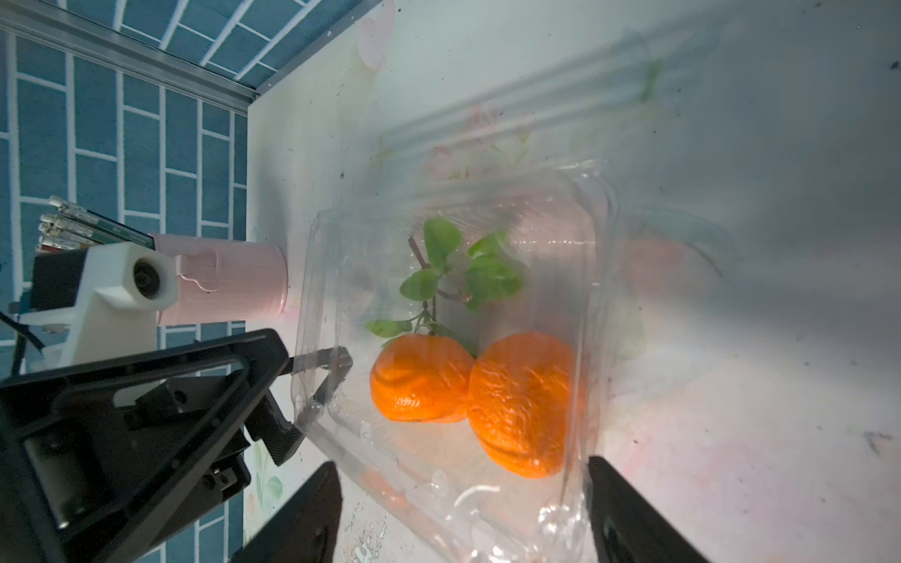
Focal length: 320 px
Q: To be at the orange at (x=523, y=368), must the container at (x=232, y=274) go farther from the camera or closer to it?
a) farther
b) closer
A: b
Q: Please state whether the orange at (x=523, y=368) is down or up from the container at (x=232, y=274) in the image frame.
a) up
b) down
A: b
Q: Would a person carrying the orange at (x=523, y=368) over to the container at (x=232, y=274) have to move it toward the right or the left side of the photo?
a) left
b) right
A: a
